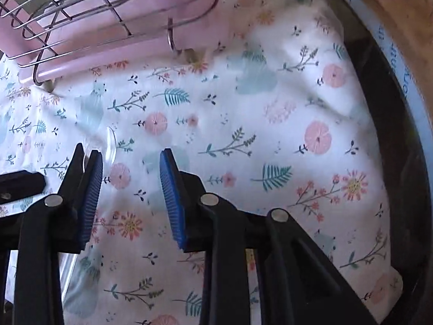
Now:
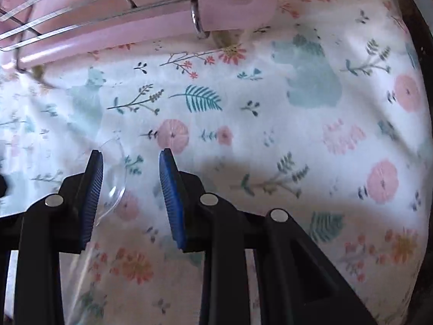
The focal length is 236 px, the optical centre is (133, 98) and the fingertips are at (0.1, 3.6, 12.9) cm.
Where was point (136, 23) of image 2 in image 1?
[130, 46]
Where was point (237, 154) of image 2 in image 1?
[202, 131]
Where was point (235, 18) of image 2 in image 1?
[198, 39]
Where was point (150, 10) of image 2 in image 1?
[140, 37]
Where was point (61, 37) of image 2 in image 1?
[72, 57]
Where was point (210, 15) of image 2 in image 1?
[181, 39]
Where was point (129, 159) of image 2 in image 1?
[123, 142]
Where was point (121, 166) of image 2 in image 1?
[117, 146]
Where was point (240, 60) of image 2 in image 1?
[203, 70]
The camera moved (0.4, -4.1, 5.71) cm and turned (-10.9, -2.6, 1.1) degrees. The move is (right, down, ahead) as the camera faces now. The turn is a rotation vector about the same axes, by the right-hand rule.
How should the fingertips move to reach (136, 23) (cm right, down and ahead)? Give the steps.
In image 1: (130, 46)
Lens distortion: small
Without the rotation = (130, 46) rotated by (10.9, 2.6, -1.1) degrees = (139, -4)
Shift in y = -4 − 23 = -27 px
Pixels from centre = -4 − 98 = -102 px
Depth = (focal length × move down − pixels from centre × move ahead) / shift = (236 × (-4.1) − (-102) × 5.71) / (-27) = (-967.6 − (-582.42)) / (-27) = -385.18 / (-27) = 14.3 cm
Right of the camera ≈ 0.2 cm
Down from the camera ≈ -4.7 cm
Offset = (right, down, depth) − fingertips = (0.2, -4.7, 14.3) − (0.1, 3.6, 12.9) = (0.1, -8.3, 1.4) cm
Would the fingertips close on that exact spot? no
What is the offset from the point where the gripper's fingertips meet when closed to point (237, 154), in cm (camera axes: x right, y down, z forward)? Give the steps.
In image 1: (202, 131)
Lens distortion: large, but it mostly cancels out here
Without the rotation = (202, 131) rotated by (10.9, 2.6, -1.1) degrees = (213, 85)
Shift in y = 85 − 154 = -69 px
Pixels from centre = 85 − 98 = -13 px
Depth = (focal length × move down − pixels from centre × move ahead) / shift = (236 × (-4.1) − (-13) × 5.71) / (-69) = (-967.6 − (-74.23)) / (-69) = -893.37 / (-69) = 12.9 cm
Right of the camera ≈ 6.3 cm
Down from the camera ≈ 3.4 cm
Offset = (right, down, depth) − fingertips = (6.3, 3.4, 12.9) − (0.1, 3.6, 12.9) = (6.2, -0.2, 0.0) cm
Would the fingertips close on that exact spot? no
